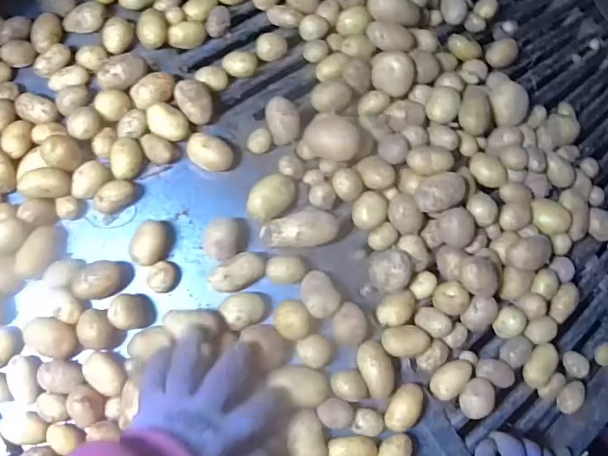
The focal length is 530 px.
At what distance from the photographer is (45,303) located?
18.32 inches

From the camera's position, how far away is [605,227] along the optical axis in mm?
602

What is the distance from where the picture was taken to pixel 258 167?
553mm

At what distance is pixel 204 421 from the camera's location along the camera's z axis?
37.9cm

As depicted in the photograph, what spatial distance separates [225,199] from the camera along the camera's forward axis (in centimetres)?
53.9

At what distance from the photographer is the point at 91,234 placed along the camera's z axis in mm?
507

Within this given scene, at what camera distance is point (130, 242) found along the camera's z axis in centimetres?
50.2

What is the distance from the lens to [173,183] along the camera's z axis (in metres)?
0.535
